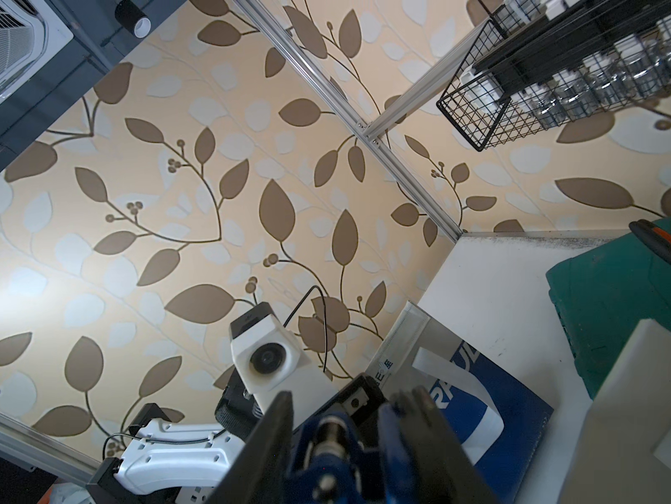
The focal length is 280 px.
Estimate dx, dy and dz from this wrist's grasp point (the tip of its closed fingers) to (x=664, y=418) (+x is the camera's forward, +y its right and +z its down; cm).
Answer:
(7.1, 19.7, 4.7)

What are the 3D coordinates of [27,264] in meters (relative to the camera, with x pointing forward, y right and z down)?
(0.617, -0.645, 0.024)

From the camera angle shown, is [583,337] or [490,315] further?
[490,315]

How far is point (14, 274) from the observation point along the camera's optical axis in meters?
0.611

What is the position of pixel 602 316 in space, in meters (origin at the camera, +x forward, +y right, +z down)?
(0.380, 0.372, 0.083)

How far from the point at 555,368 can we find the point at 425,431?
0.502 m

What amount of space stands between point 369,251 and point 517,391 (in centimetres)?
53.3

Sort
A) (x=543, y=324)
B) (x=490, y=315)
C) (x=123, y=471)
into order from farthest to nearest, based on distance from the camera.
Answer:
(x=490, y=315) → (x=543, y=324) → (x=123, y=471)

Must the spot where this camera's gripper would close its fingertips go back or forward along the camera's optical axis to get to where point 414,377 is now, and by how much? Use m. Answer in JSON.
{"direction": "forward", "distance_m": 0.260}

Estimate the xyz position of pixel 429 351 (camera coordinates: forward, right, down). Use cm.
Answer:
(35.6, 12.1, 11.7)

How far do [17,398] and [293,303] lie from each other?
600 mm

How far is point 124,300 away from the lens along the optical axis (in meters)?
0.671

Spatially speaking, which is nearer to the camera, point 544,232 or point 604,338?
point 604,338

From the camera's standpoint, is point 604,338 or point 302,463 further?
point 604,338

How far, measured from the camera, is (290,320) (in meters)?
0.796

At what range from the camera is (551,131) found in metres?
0.452

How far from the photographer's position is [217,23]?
0.695m

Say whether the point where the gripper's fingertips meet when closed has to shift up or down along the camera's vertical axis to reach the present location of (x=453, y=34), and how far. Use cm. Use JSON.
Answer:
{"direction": "up", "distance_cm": 38.0}

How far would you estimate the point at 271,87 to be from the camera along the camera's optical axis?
0.741m

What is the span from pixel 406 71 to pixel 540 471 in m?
0.668

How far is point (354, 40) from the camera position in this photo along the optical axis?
600 mm

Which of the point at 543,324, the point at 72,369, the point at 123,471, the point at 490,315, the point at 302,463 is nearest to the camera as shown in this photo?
the point at 302,463

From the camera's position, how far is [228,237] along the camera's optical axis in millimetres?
732

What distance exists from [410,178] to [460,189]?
0.164 meters

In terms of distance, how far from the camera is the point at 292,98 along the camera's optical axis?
29.92 inches

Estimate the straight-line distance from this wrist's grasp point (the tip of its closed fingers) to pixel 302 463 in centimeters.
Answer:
2.1

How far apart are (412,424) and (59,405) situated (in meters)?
0.885
